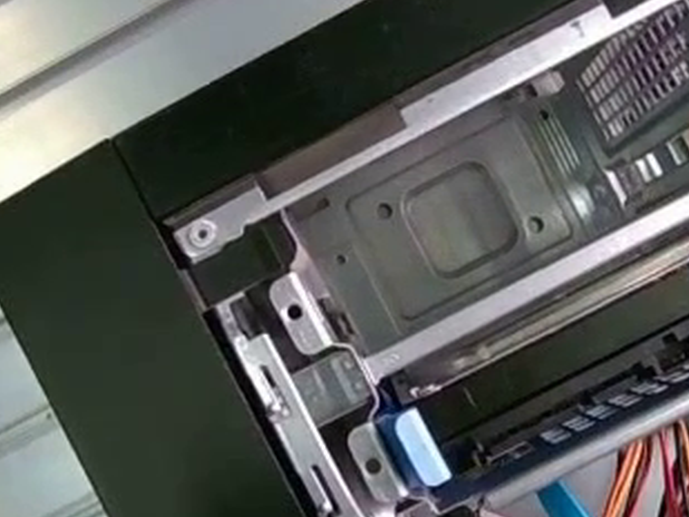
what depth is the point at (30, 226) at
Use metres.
0.172 metres

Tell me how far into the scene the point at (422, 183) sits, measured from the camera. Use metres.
0.340 metres

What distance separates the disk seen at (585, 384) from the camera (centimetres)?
18.5 centimetres

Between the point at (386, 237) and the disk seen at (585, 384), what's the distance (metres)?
0.161 metres

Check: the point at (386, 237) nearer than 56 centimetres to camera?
Yes

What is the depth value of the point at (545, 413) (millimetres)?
186 millimetres

